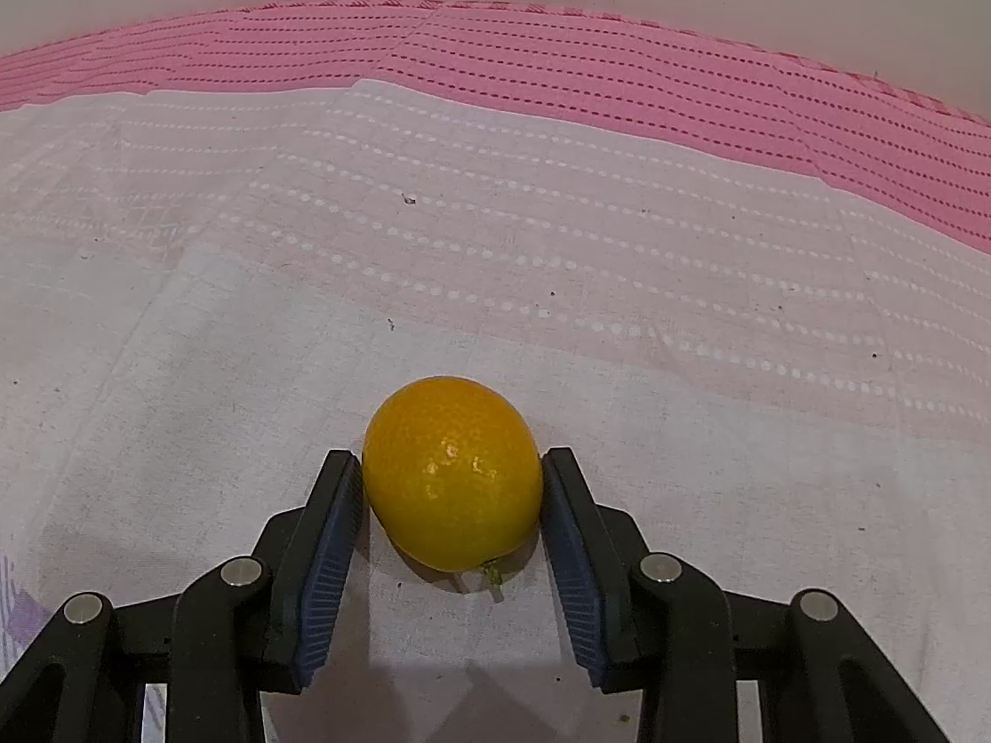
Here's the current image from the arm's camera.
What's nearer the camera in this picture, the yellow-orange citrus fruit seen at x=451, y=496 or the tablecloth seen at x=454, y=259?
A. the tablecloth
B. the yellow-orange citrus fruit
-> B
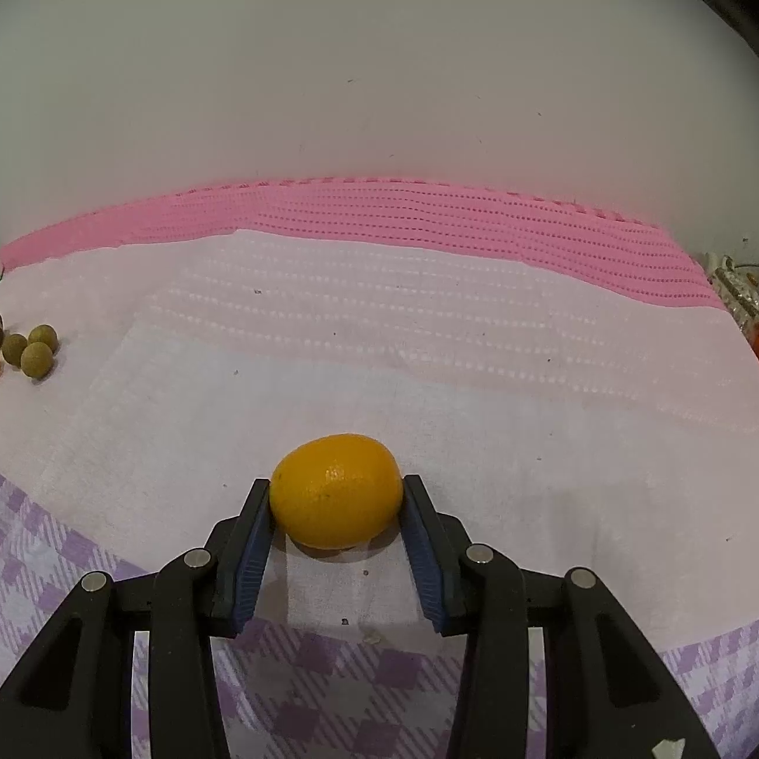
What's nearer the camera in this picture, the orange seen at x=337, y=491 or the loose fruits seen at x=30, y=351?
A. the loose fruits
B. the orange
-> B
